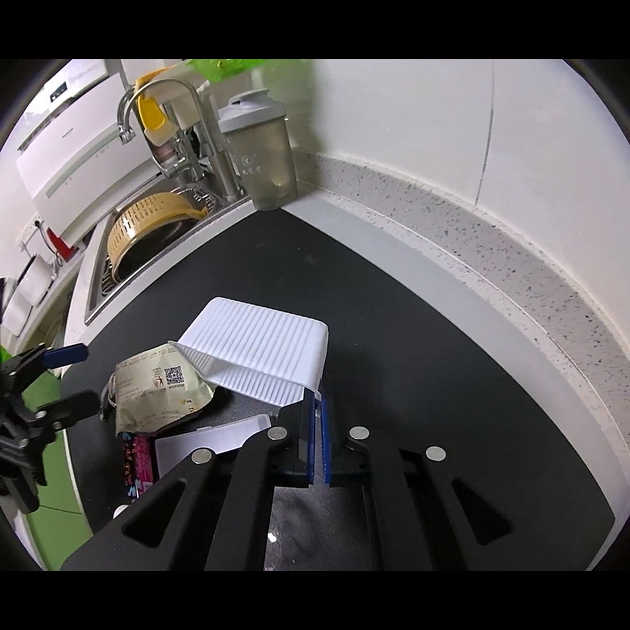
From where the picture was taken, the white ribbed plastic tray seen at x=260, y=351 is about 4.1 in away.
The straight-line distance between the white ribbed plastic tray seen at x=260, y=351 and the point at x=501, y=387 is 7.0 in.
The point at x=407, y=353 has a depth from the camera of 6.9 in.
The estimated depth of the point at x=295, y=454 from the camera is 2.9 in.
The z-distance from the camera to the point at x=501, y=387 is 5.7 in.
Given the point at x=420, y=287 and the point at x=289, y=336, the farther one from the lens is the point at x=420, y=287.
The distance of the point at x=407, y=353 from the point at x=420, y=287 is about 2.7 in.
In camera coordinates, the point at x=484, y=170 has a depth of 5.3 in.
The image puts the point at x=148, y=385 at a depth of 5.4 in.
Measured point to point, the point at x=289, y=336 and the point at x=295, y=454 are 2.1 in apart.
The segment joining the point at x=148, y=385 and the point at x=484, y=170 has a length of 12.3 in.
